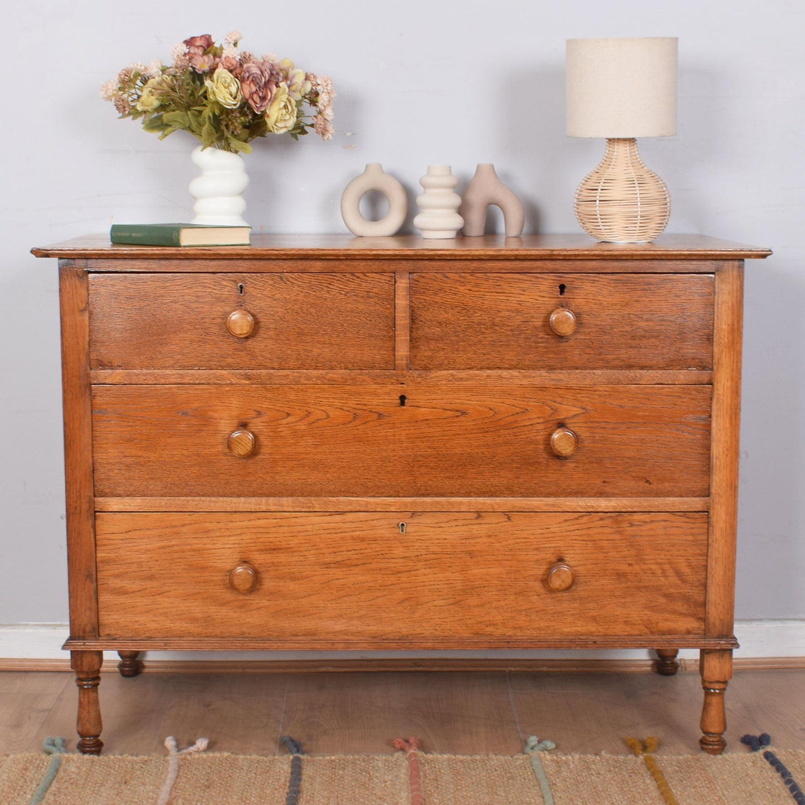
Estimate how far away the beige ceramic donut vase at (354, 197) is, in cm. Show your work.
Edges: (374, 163), (374, 236)
Actual size ≈ 16.2 cm
Size in the image = 236 - 163 = 73 px
Focal length ≈ 1010 px
Distance = focal length · actual size / size in the image = 1010 · 16.2 / 73 = 224.1 cm
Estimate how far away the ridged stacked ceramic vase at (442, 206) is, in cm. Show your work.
Edges: (438, 165), (438, 239)
Actual size ≈ 16.0 cm
Size in the image = 239 - 165 = 74 px
Distance = focal length · actual size / size in the image = 1010 · 16.0 / 74 = 218.4 cm
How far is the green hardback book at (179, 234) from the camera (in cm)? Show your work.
Edges: (109, 234), (249, 234)
Actual size ≈ 26.8 cm
Size in the image = 249 - 109 = 140 px
Distance = focal length · actual size / size in the image = 1010 · 26.8 / 140 = 193.3 cm
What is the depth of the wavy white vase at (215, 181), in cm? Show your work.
Edges: (217, 148), (217, 225)
Actual size ≈ 16.3 cm
Size in the image = 225 - 148 = 77 px
Distance = focal length · actual size / size in the image = 1010 · 16.3 / 77 = 213.8 cm
